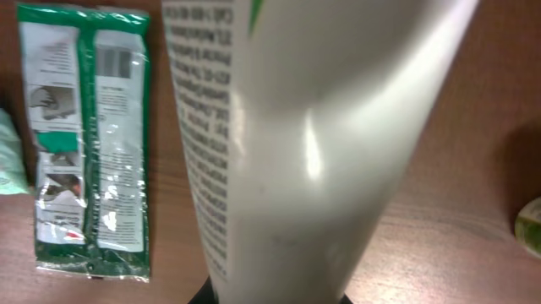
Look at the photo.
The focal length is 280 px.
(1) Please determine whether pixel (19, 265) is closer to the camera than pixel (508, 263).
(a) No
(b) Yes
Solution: a
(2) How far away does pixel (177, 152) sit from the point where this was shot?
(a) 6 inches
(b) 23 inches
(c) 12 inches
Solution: c
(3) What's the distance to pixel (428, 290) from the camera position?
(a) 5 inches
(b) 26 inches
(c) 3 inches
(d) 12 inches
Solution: d
